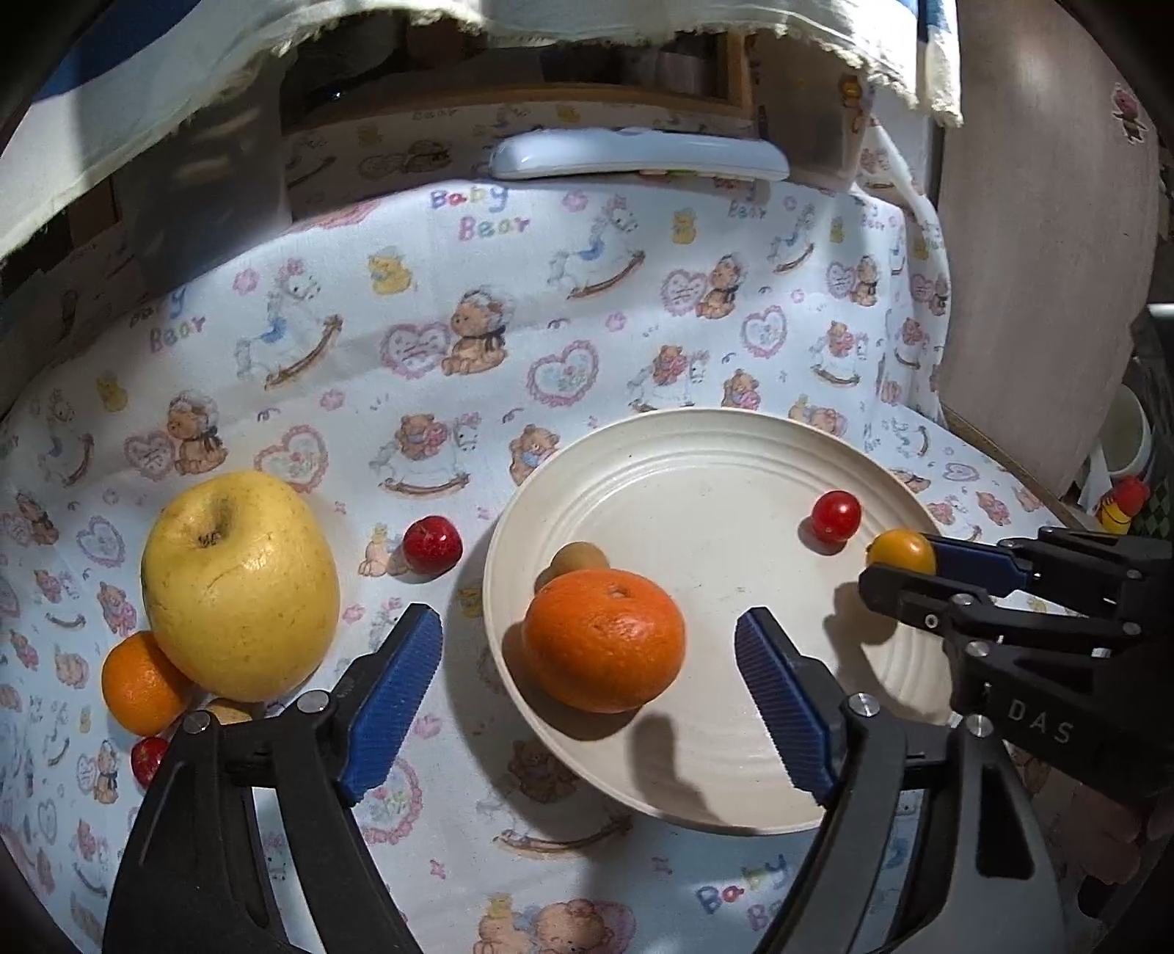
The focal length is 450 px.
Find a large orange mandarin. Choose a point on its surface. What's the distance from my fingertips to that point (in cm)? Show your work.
Where the fingertips would meet: at (584, 606), depth ≈ 13.1 cm
Large orange mandarin: at (601, 634), depth ≈ 11.7 cm
Forward = object depth - fingertip depth = 11.7 - 13.1 = -1.4 cm
Right of the fingertips ≈ 0.5 cm
Down from the fingertips ≈ 0.4 cm
Straight-line distance = sqrt(forward^2 + right^2 + down^2) = sqrt((-1.4)^2 + 0.5^2 + 0.4^2) = 1.5 cm
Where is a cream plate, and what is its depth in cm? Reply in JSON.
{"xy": [695, 498], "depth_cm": 20.6}
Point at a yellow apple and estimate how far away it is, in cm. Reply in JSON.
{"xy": [238, 564], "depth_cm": 11.2}
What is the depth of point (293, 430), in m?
0.160
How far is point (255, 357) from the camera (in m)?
0.133
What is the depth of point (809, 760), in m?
0.063
